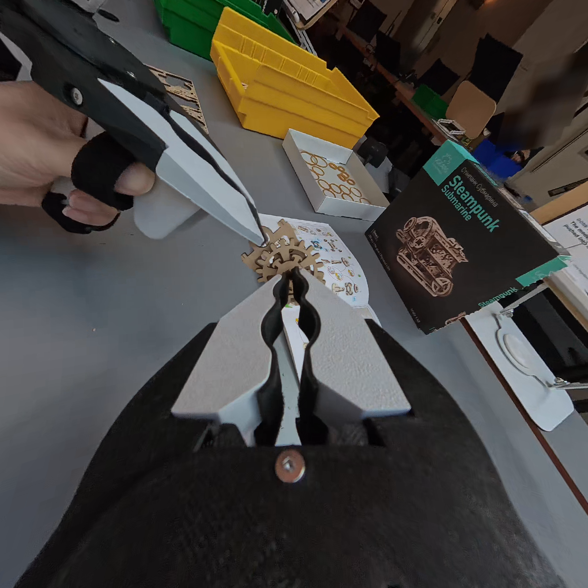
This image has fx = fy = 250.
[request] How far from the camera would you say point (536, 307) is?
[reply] 107.4 centimeters or so.
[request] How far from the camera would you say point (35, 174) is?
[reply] 13.4 centimeters or so.
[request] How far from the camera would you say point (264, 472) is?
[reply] 4.9 centimeters or so.
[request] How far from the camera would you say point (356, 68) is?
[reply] 254.5 centimeters or so.
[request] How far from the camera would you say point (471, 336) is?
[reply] 41.5 centimeters or so.
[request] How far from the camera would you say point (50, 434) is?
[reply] 14.9 centimeters or so.
